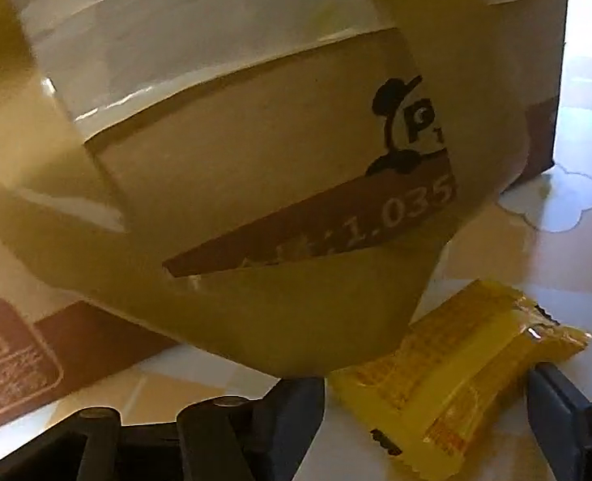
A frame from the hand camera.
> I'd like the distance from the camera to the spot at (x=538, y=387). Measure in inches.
I'd estimate 4.9 in.
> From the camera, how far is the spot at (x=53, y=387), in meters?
The camera is 0.176 m from the spot at (x=53, y=387).
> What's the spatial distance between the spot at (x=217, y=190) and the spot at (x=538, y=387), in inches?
Roughly 3.6 in in a straight line.
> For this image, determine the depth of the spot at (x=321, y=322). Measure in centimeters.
14.1 cm from the camera.
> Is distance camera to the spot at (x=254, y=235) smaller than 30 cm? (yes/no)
yes
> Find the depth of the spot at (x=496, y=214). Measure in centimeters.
Looks like 21.0 cm.
